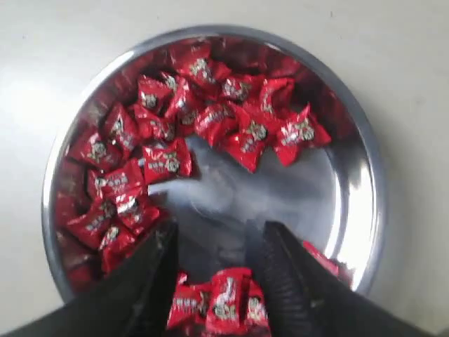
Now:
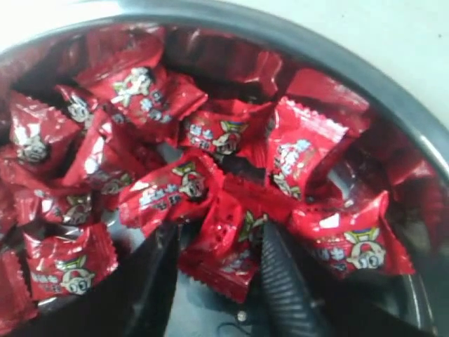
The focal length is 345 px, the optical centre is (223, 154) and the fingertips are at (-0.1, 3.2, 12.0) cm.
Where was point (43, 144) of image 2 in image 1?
[155, 98]
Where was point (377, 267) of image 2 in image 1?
[312, 138]
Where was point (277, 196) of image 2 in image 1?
[264, 114]
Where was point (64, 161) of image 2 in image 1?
[163, 108]
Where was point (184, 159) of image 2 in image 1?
[222, 102]
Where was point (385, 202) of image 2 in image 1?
[310, 107]
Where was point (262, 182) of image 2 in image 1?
[258, 112]
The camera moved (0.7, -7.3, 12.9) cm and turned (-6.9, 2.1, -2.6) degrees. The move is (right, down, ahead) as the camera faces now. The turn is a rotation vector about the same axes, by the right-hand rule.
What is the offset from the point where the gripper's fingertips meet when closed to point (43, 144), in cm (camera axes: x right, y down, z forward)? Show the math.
Match in image 1: (155, 98)
Lens distortion: small
Corrected for the turn = (155, 98) rotated by (6.9, -2.1, 2.6) degrees = (143, 50)
Disparity in x = 143 − 43 = 100 px
Pixels from centre = 143 − 223 = -80 px
Depth = (focal length × move right − pixels from centre × move ahead) ÷ disparity = (345 × 0.7 − (-80) × 12.9) ÷ 100 = (241.5 − (-1032)) ÷ 100 = 1273.5 ÷ 100 = 12.7 cm
Right of the camera = (x − centre x) × depth ÷ focal length = (43 − 223) × 12.7 ÷ 345 = -6.6 cm
Down from the camera = (y − centre y) × depth ÷ focal length = (144 − 154) × 12.7 ÷ 345 = -0.4 cm
Offset = (right, down, depth) − fingertips = (-6.6, -0.4, 12.7) − (-0.1, 3.2, 12.0) = (-6.5, -3.6, 0.7) cm
Would the fingertips close on that exact spot? no
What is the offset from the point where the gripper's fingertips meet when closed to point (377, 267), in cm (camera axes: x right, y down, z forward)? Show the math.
Match in image 1: (312, 138)
Lens distortion: small
Corrected for the turn = (312, 138) rotated by (6.9, -2.1, 2.6) degrees = (301, 100)
Disparity in y = 100 − 267 = -167 px
Pixels from centre = 100 − 154 = -54 px
Depth = (focal length × move down − pixels from centre × move ahead) ÷ disparity = (345 × (-7.3) − (-54) × 12.9) ÷ (-167) = (-2518.5 − (-696.6)) ÷ (-167) = -1821.9 ÷ (-167) = 10.9 cm
Right of the camera = (x − centre x) × depth ÷ focal length = (377 − 223) × 10.9 ÷ 345 = 4.9 cm
Down from the camera = (y − centre y) × depth ÷ focal length = (267 − 154) × 10.9 ÷ 345 = 3.6 cm
Offset = (right, down, depth) − fingertips = (4.9, 3.6, 10.9) − (-0.1, 3.2, 12.0) = (5.0, 0.4, -1.1) cm
Would the fingertips close on that exact spot? maybe
